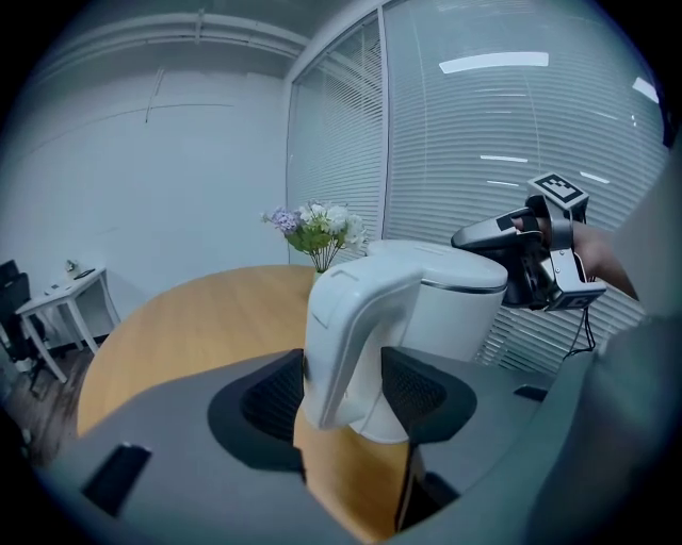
Given the spot at pixel <321, 126> and the spot at pixel <407, 162>, the farther one from the lens is the spot at pixel <321, 126>.
The range from the camera to the spot at pixel <220, 232> is 111.8 cm.
Between the spot at pixel <259, 152> and the spot at pixel <295, 278>, the one more in the foreground is the spot at pixel <295, 278>.
The depth of the spot at pixel <250, 256> is 128.5 cm.
